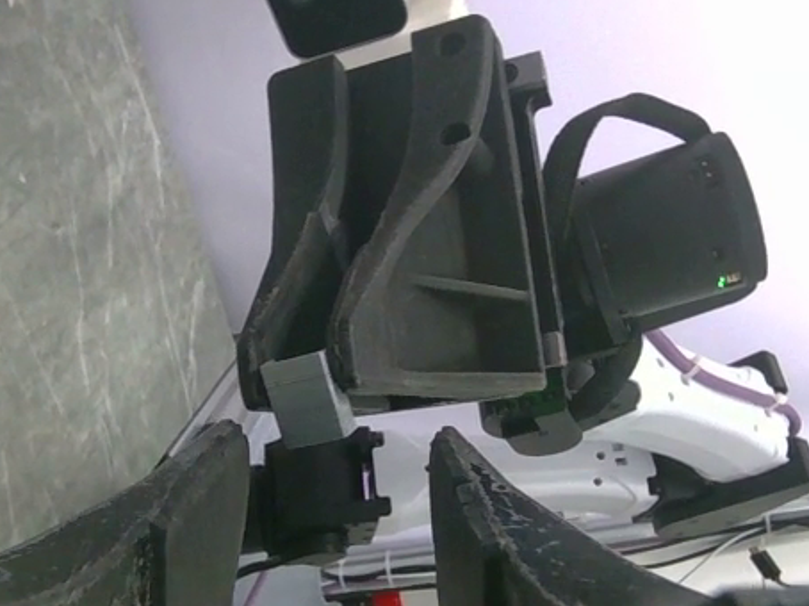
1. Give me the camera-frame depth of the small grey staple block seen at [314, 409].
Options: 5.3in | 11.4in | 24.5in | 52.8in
5.3in
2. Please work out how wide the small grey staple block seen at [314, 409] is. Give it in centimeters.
1.3cm
